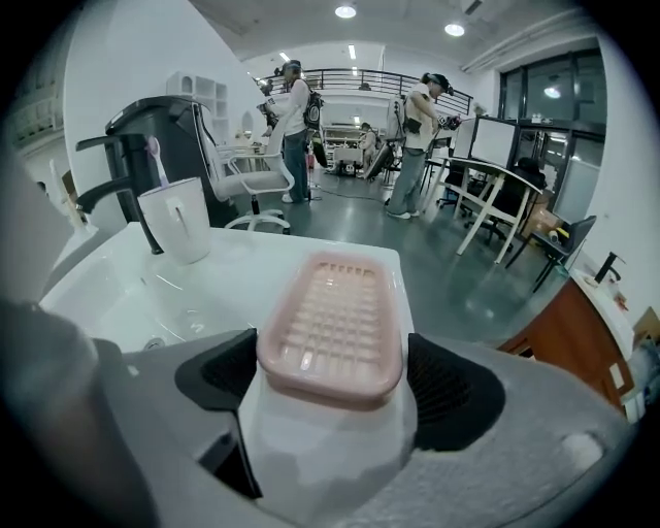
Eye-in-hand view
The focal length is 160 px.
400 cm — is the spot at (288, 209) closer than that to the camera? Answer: Yes
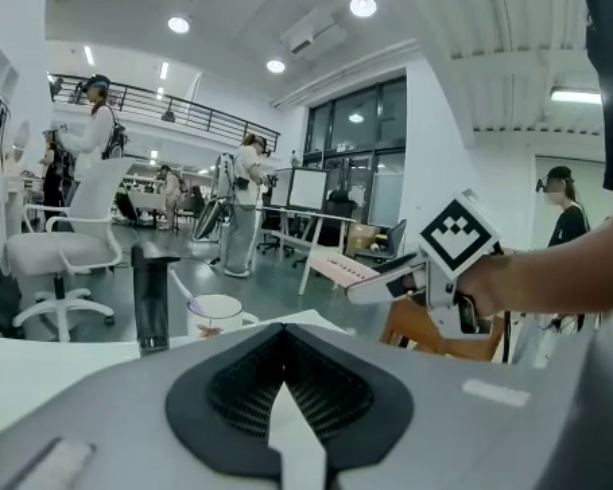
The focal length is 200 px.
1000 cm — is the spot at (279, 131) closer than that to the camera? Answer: Yes
